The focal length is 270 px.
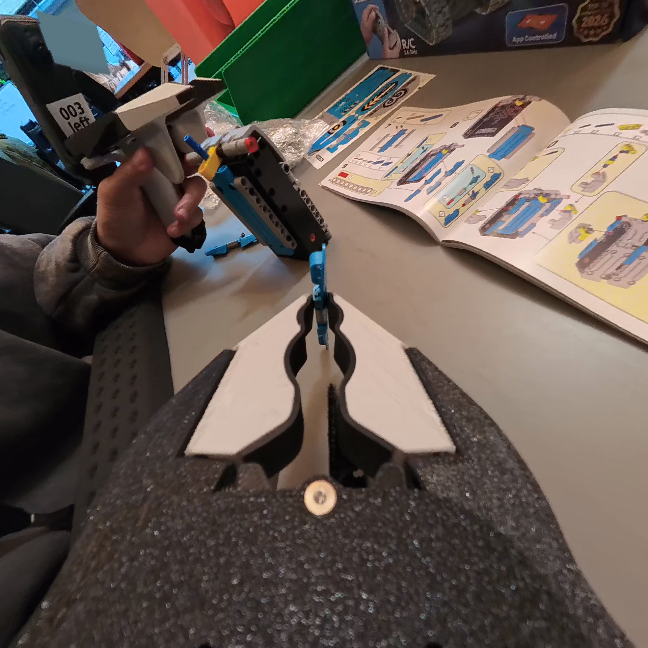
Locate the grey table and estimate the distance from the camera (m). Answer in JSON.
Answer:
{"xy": [438, 315], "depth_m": 0.179}

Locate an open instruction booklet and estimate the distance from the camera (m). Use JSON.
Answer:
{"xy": [491, 182], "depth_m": 0.199}

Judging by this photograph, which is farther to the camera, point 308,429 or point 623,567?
point 308,429

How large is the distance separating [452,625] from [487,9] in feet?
1.413

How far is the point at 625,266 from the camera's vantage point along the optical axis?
0.138 metres

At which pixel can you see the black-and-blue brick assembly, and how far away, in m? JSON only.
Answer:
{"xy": [270, 199], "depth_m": 0.203}

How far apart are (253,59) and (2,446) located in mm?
524

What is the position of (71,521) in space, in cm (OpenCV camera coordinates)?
(-22.2, 17.3, 23.9)

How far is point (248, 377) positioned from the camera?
0.274ft

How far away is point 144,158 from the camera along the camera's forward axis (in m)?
0.233

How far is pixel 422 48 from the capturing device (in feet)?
1.106

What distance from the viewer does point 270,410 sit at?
0.240 ft

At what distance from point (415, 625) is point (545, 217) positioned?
201 millimetres

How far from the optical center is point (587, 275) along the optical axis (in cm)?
14.2

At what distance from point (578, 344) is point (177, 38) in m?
1.026

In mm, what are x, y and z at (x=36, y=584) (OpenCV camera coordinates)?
(-207, 187, 196)

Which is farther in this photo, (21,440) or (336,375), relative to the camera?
(21,440)

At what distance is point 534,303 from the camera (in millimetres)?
156

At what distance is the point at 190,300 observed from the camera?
1.075 feet

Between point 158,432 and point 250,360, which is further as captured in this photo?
point 250,360
